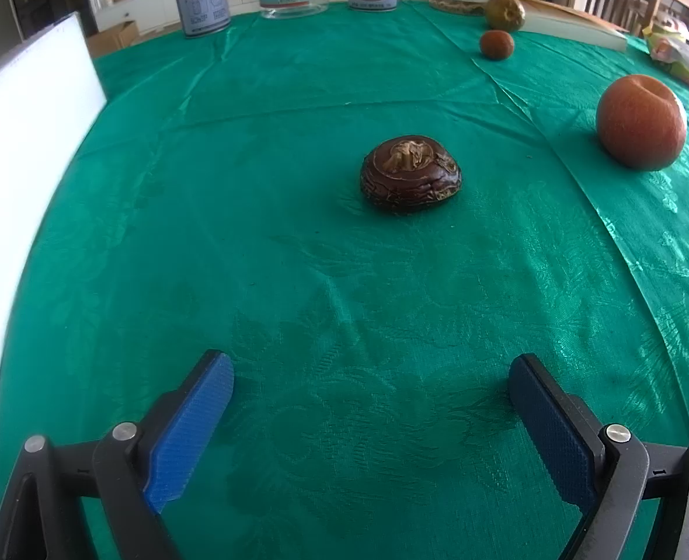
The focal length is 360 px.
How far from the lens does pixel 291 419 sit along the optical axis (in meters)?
0.110

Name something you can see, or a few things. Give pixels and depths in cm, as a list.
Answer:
- greenish-brown pear [505,13]: 28.6 cm
- small reddish fruit [496,45]: 24.3 cm
- dark brown wrinkled fruit [410,182]: 14.1 cm
- big red apple [640,122]: 14.2 cm

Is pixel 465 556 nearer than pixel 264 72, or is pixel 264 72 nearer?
pixel 465 556

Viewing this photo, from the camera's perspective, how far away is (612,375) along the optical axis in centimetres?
10.6

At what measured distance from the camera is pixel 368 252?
5.70 inches

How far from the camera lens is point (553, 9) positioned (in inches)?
12.40

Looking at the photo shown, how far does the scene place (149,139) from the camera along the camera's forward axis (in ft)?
0.678

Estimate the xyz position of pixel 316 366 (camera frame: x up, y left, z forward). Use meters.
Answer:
(-0.029, 0.010, 0.120)

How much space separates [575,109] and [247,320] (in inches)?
10.52

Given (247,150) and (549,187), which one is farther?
(247,150)

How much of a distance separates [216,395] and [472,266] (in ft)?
0.348

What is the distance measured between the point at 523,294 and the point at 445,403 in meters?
0.055

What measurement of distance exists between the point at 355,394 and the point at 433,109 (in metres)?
0.179

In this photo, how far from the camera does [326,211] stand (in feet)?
0.520

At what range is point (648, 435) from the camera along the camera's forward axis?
90 millimetres

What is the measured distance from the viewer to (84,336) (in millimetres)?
128

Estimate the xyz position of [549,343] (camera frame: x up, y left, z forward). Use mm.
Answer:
(-25, -75, 117)

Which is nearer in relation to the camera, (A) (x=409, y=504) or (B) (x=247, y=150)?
(A) (x=409, y=504)
